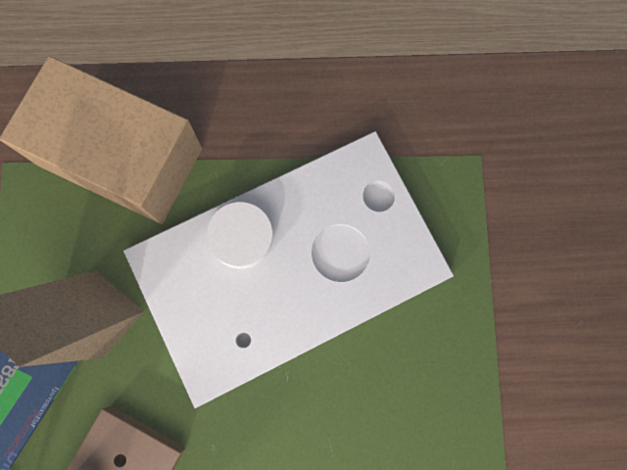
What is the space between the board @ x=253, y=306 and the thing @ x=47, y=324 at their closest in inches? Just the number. 0.3
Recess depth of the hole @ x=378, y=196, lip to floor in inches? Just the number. 0.4
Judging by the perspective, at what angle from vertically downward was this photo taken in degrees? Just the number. 10
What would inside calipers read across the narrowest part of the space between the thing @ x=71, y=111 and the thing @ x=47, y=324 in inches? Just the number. 2.0
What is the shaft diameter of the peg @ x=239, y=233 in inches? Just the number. 1.7
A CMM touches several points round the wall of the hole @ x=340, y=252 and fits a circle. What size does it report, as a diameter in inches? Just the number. 1.6
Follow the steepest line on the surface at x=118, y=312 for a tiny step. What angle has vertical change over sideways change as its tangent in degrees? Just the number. 72
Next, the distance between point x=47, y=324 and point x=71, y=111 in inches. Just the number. 5.4
